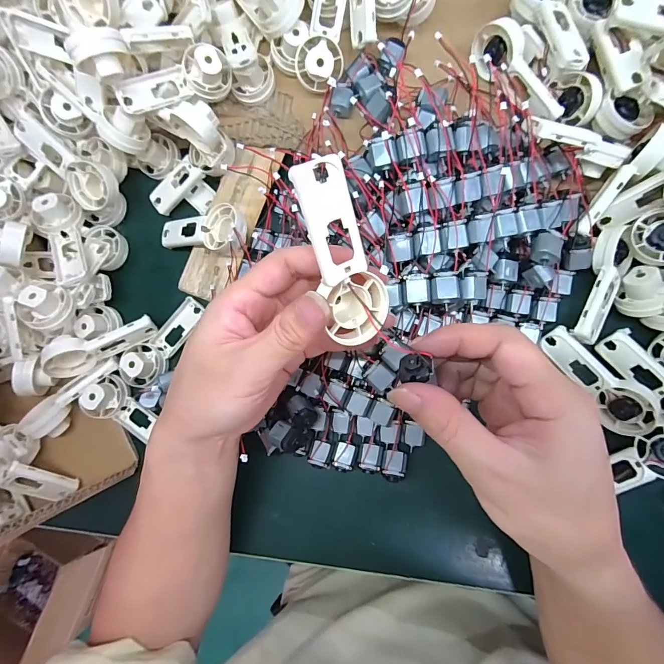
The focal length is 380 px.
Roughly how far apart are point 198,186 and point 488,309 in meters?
0.284

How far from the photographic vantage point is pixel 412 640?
307mm

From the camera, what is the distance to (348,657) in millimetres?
282

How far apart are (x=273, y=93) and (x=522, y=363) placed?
315 mm

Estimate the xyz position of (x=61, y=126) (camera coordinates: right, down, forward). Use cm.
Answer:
(-23.7, -18.1, 33.3)

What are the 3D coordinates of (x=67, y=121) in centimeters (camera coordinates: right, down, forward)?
(-22.7, -18.1, 32.6)

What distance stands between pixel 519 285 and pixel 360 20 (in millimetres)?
247

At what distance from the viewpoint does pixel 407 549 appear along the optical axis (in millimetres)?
306

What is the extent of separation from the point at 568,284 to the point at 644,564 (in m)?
0.242

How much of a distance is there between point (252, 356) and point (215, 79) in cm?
25.9

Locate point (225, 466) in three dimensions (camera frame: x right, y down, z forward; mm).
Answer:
(-70, 88, 250)

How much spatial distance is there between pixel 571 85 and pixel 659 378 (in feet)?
0.758

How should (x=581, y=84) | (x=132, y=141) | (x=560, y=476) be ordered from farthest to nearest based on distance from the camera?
(x=132, y=141) → (x=581, y=84) → (x=560, y=476)

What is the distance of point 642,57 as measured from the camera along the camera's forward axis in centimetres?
27.3

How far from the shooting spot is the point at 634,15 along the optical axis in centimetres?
26.1

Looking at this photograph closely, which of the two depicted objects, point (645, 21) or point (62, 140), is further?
point (62, 140)

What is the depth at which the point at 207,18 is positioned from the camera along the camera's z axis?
303 mm

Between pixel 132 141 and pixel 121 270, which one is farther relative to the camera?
pixel 121 270

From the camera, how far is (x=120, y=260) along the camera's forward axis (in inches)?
13.90

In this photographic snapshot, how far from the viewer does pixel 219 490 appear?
0.835 ft

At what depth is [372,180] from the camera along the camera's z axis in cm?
27.3

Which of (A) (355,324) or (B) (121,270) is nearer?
(A) (355,324)

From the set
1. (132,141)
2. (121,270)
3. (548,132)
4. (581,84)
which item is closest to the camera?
(548,132)
